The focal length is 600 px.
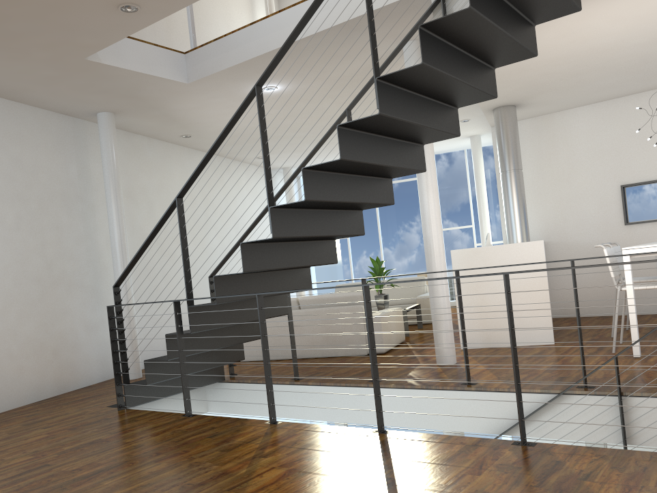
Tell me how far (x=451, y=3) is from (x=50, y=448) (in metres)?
3.37

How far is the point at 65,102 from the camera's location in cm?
509

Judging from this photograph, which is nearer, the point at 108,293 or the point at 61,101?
the point at 61,101

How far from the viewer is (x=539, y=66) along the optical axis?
478 centimetres

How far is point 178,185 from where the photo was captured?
697 centimetres

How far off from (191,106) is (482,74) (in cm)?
312

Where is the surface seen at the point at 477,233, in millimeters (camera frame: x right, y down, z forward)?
(2311, -205, 9381)

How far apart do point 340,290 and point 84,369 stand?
3.81m

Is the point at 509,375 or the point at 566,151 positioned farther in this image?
the point at 566,151

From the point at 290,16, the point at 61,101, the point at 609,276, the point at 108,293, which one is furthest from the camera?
the point at 609,276

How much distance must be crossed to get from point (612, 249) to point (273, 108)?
3.31 metres

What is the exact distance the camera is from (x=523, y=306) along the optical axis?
491cm

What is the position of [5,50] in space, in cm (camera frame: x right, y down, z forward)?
(-207, -125, 394)

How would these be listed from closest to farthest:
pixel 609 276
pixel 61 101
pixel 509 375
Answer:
pixel 509 375
pixel 61 101
pixel 609 276

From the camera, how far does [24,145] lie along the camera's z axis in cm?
497

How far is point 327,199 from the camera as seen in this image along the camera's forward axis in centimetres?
328

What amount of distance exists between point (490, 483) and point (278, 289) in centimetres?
218

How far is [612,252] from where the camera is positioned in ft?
14.6

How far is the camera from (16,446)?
3347 mm

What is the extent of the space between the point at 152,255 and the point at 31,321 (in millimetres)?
1714

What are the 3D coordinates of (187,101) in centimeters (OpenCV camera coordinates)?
(-124, -128, 542)

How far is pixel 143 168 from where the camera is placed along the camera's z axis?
6406 millimetres

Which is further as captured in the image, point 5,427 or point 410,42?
point 410,42
